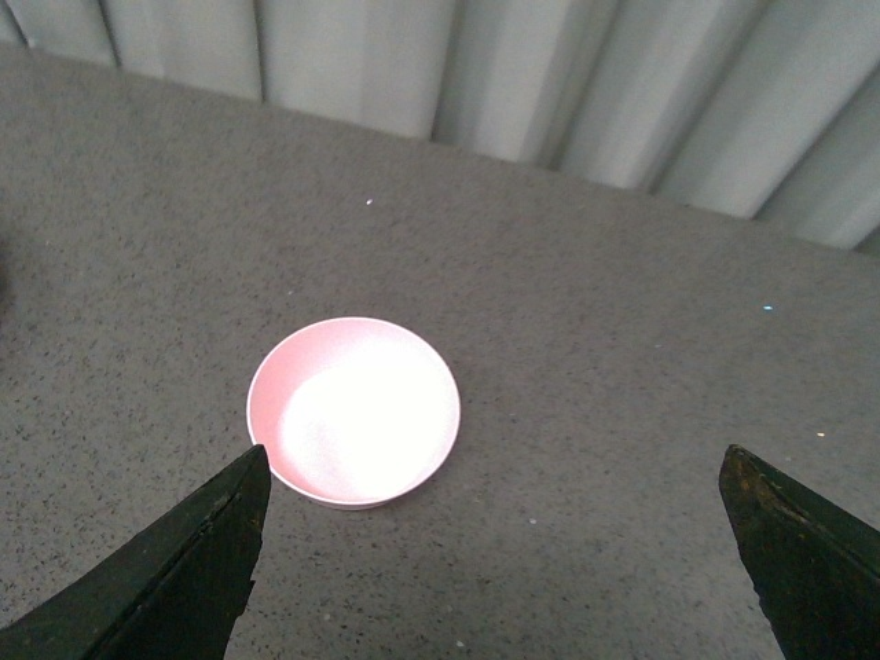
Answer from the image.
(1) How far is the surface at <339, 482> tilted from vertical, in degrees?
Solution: 86°.
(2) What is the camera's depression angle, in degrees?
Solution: 52°.
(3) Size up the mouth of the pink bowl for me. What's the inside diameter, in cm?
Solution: 11 centimetres.
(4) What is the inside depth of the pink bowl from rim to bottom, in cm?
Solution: 4 centimetres.
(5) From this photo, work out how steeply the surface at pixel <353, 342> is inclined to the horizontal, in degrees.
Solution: 69°.
